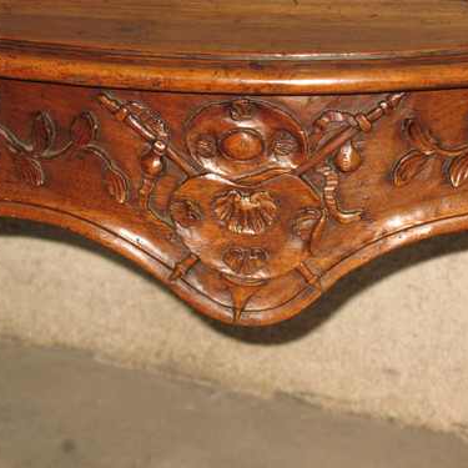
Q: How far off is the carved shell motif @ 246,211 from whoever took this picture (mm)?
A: Looks like 695 mm.
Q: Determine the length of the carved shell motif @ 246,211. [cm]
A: It measures roughly 4.0 cm.
